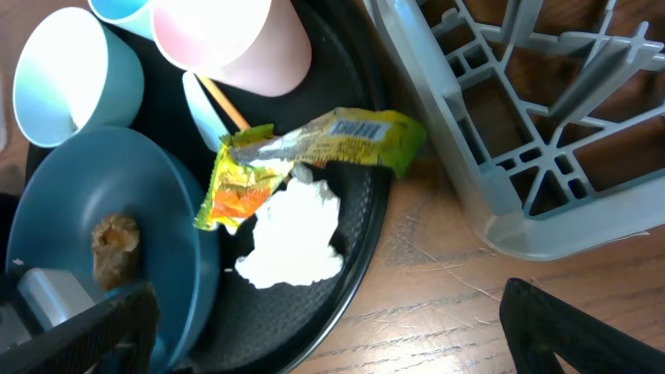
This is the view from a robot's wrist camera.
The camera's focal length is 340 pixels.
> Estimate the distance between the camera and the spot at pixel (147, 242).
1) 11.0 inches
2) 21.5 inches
1
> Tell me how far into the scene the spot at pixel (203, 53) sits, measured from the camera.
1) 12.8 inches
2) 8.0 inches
2
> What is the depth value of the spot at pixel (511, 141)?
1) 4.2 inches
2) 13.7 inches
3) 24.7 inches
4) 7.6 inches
4
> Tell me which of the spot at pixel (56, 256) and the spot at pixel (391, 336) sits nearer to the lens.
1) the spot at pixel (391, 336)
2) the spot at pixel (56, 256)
1
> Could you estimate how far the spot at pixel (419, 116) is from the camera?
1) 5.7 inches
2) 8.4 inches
2
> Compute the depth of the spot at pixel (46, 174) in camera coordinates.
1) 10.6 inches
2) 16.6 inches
1
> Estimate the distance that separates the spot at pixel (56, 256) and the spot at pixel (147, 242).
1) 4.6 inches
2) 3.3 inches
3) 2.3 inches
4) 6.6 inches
2
